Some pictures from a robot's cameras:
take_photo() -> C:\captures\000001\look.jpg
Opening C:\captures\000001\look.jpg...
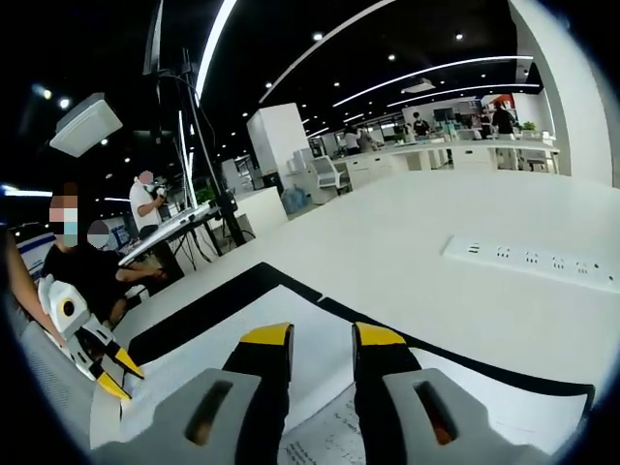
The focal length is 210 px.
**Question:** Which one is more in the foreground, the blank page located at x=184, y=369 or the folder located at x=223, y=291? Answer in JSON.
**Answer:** {"estimate": "blank page"}

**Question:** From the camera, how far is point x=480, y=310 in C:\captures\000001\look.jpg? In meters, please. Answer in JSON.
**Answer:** {"estimate_m": 0.128}

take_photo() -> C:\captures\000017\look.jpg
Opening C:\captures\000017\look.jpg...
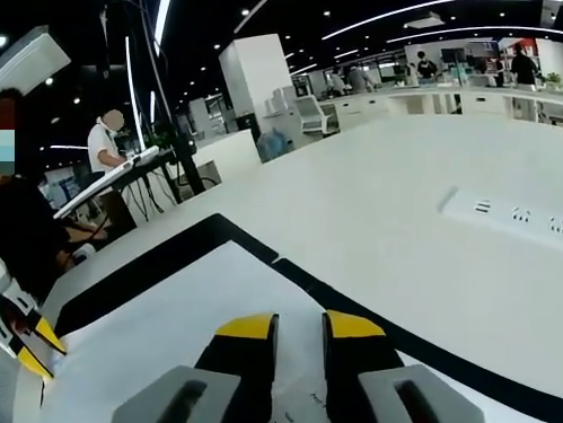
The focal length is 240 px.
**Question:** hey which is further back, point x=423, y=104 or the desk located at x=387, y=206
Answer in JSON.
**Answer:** {"estimate": "point x=423, y=104"}

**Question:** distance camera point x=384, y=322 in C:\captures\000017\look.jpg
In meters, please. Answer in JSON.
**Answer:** {"estimate_m": 0.115}

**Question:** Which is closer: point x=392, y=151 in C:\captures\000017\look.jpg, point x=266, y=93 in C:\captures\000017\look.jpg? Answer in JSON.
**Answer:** {"estimate": "point x=392, y=151 in C:\\captures\\000017\\look.jpg"}

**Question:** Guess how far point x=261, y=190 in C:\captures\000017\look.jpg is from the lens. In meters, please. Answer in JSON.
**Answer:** {"estimate_m": 0.393}

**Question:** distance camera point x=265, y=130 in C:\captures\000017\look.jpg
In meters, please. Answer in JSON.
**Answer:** {"estimate_m": 4.183}

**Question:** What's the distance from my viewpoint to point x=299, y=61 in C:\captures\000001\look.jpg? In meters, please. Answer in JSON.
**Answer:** {"estimate_m": 2.490}

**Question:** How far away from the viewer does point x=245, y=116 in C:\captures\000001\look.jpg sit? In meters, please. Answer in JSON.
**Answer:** {"estimate_m": 4.164}

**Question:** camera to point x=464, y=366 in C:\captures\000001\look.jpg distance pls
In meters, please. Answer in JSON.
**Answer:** {"estimate_m": 0.093}

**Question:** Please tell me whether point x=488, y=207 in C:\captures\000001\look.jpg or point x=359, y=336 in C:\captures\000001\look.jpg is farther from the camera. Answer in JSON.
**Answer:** {"estimate": "point x=488, y=207 in C:\\captures\\000001\\look.jpg"}

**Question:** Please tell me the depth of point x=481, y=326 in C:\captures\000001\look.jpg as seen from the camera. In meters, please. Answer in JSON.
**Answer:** {"estimate_m": 0.113}

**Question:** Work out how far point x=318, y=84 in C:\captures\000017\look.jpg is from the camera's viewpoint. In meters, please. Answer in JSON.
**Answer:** {"estimate_m": 4.706}

